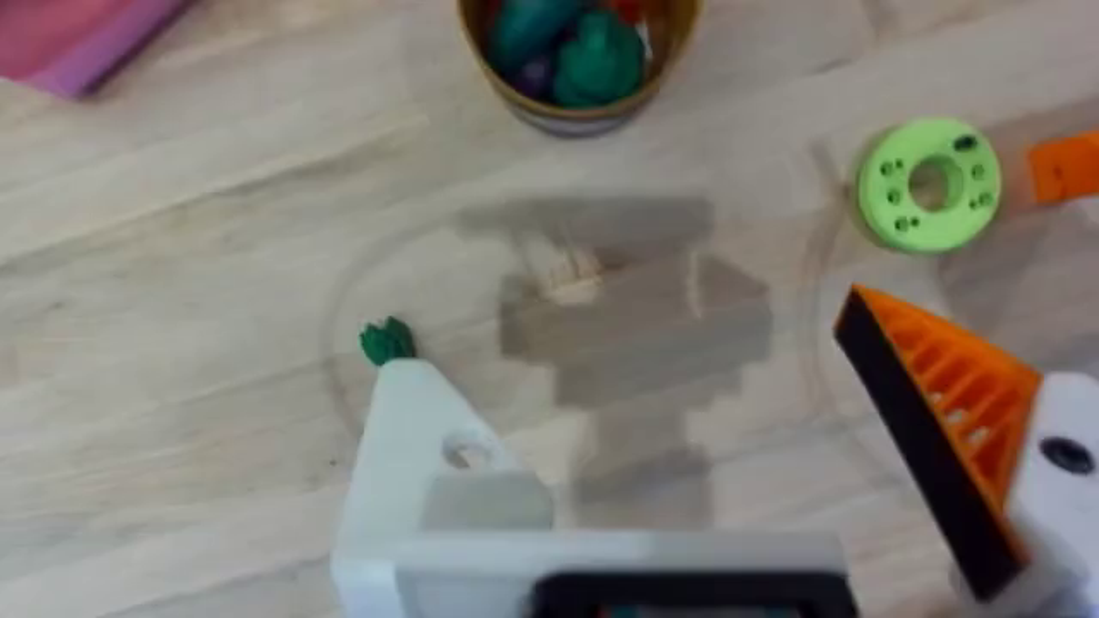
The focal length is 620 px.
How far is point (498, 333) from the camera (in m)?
0.462
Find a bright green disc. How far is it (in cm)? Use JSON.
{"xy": [940, 143], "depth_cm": 43.5}
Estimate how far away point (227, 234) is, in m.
0.474
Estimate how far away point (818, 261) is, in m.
0.456
